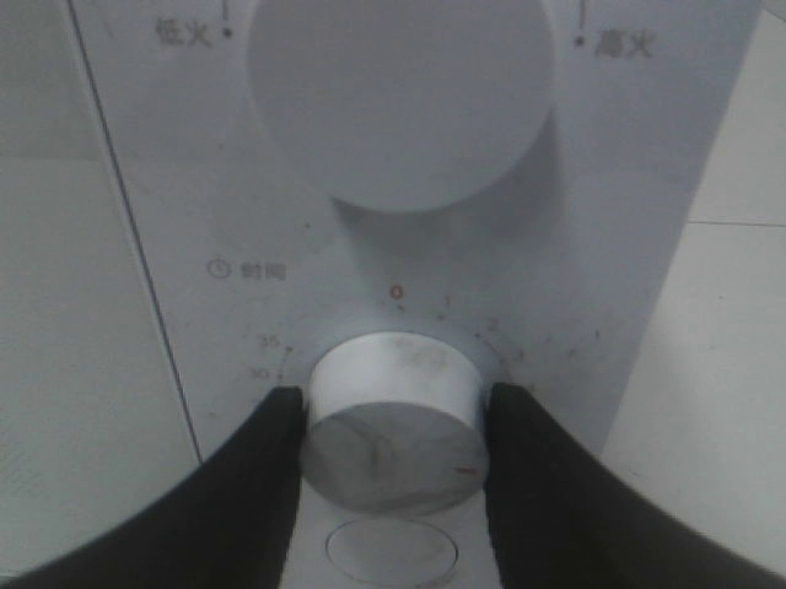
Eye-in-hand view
end effector tip to the round button distance ... 62 mm
the timer knob seen at x=389, y=430 lateral position vs fingertips ... 1 mm to the left
finger-to-power knob seen at x=400, y=97 gap ... 70 mm
